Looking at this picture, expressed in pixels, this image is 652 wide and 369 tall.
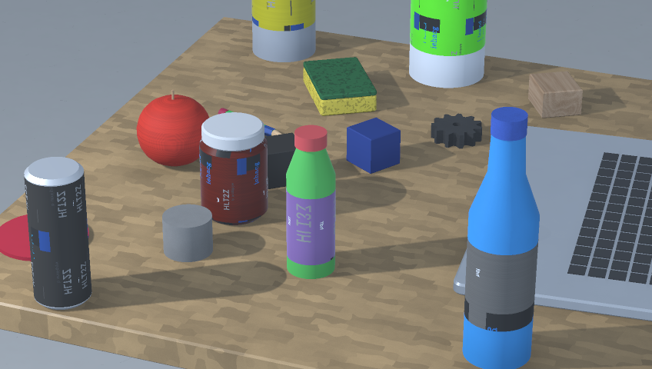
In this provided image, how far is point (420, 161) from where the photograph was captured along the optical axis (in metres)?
1.93

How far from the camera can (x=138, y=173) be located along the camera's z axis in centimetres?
190.6

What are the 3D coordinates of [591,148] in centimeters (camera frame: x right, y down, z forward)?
(28.2, -3.8, 193.4)

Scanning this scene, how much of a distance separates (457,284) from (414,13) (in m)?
0.50

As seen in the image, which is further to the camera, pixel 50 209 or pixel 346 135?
pixel 346 135

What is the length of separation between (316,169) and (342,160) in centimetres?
27.1

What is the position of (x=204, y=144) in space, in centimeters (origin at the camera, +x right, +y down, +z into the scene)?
(-11.9, -3.9, 178.3)

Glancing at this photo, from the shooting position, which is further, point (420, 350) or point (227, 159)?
point (227, 159)

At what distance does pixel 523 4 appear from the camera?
4882 millimetres

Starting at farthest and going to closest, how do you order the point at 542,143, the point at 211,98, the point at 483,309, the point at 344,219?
the point at 211,98 → the point at 542,143 → the point at 344,219 → the point at 483,309

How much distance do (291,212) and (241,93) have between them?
1.389ft

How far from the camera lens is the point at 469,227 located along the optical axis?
1.54 metres

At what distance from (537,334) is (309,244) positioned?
9.03 inches

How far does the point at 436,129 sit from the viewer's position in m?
1.97

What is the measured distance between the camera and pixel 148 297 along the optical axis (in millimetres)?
1682

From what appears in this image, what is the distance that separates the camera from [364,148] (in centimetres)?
190.0

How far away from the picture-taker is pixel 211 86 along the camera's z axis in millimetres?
2103
